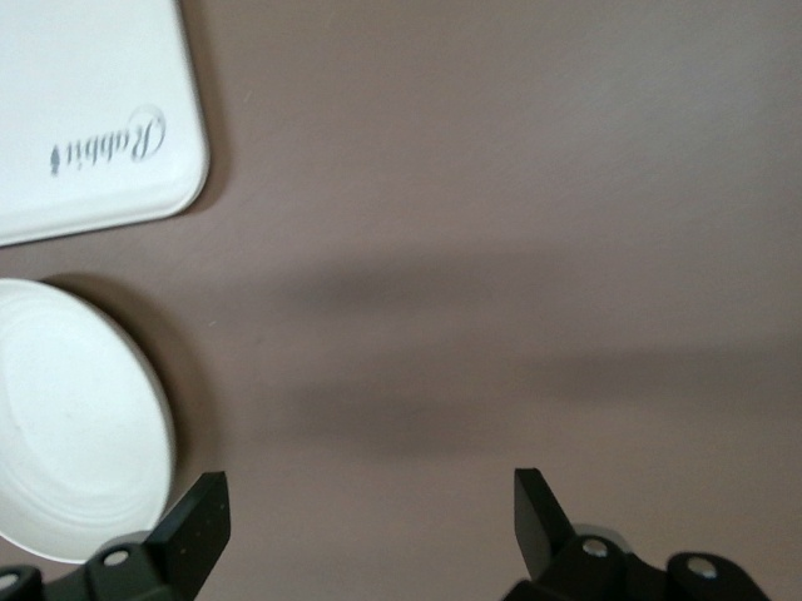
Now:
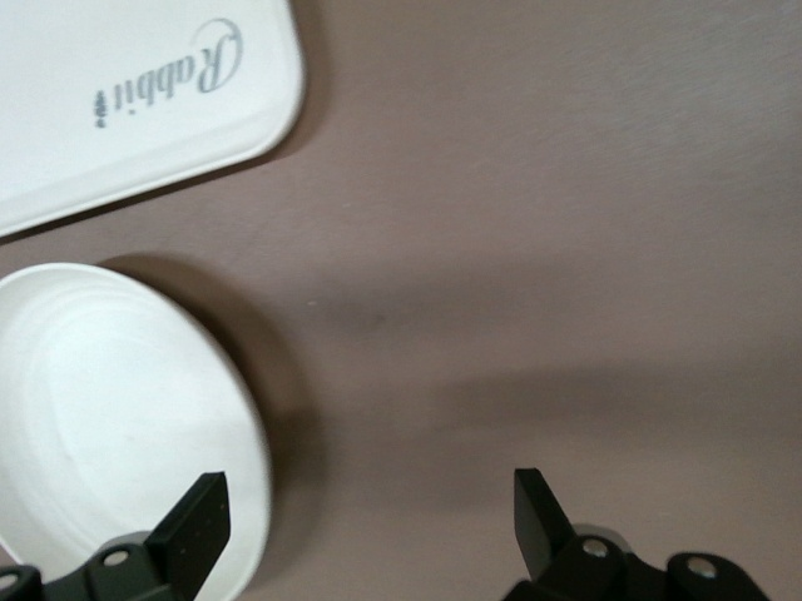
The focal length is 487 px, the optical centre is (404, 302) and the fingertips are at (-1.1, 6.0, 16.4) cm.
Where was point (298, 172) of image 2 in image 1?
[205, 226]
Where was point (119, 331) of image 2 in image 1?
[61, 331]
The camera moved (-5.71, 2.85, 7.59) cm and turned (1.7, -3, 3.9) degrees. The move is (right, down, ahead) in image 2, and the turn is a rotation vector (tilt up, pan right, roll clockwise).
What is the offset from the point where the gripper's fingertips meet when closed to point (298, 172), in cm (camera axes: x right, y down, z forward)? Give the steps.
Match in image 1: (205, 226)
Lens distortion: small
Corrected for the turn = (205, 226) rotated by (-1.7, 3, -3.9) degrees = (231, 255)
Disparity in y = 255 - 172 = 83 px
Pixels from centre = 255 - 302 = -47 px
Depth = (focal length * move down - pixels from centre * move ahead) / disparity = (487 * 2.85 - (-47) * 7.59) / 83 = (1387.95 - (-356.73)) / 83 = 1744.68 / 83 = 21.0 cm
Right of the camera = (x - centre x) * depth / focal length = (298 - 404) * 21.0 / 487 = -4.6 cm
Down from the camera = (y - centre y) * depth / focal length = (172 - 302) * 21.0 / 487 = -5.6 cm
Offset = (right, down, depth) - fingertips = (-4.6, -5.6, 21.0) - (-1.1, 6.0, 16.4) = (-3.5, -11.6, 4.6) cm
Is that point where the fingertips would close? no
